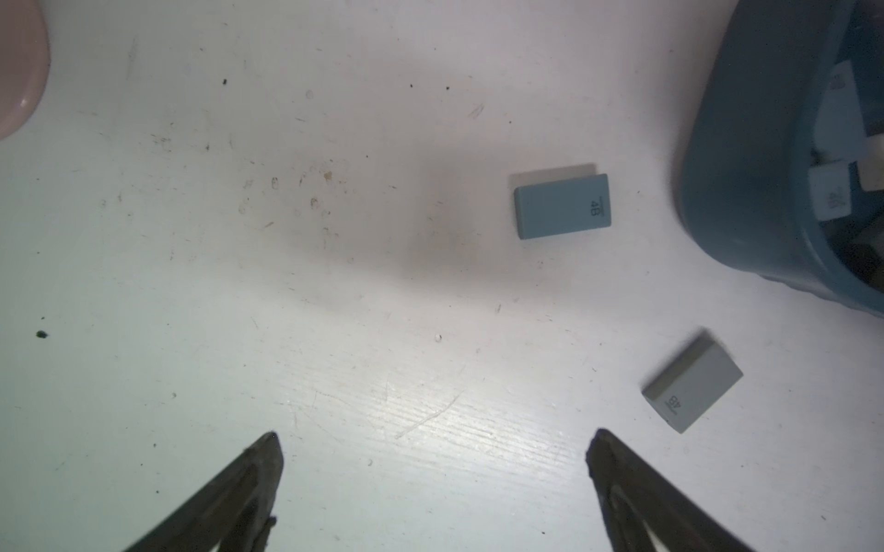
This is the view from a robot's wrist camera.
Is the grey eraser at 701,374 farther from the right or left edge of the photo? left
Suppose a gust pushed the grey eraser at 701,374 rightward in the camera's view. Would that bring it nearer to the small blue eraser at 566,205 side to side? no
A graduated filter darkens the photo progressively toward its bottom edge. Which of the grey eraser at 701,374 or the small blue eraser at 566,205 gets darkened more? the grey eraser
